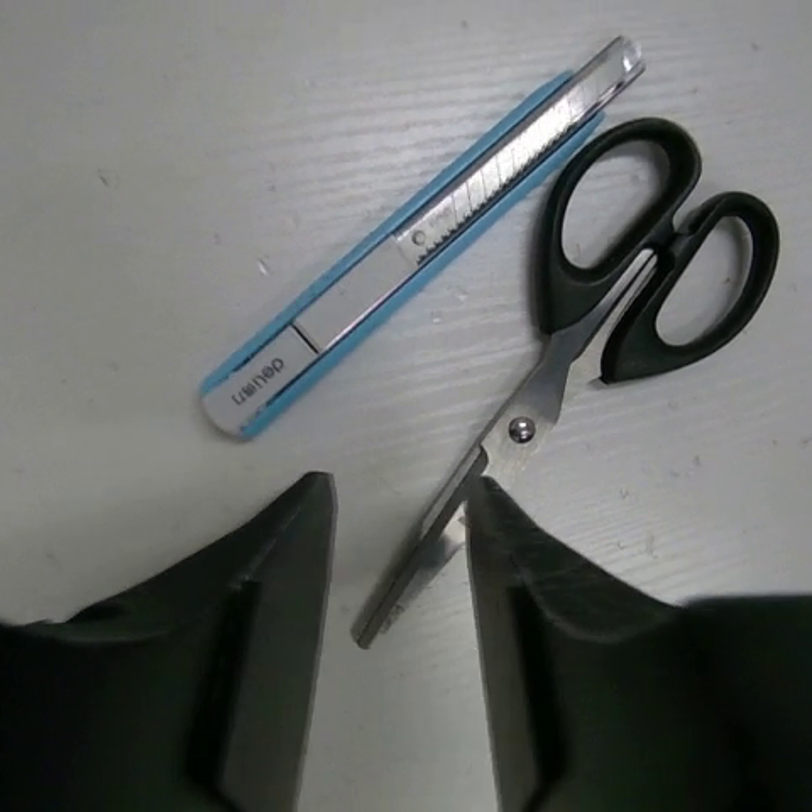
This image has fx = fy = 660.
[request] After a horizontal flip (left swapped with right), which half of the image would the black-handled scissors seen at (647, 279) be in, left or right?
[reply] Left
[request] Would the black-handled scissors seen at (647, 279) sit on the right once the photo is rotated through 180 degrees?
[reply] No
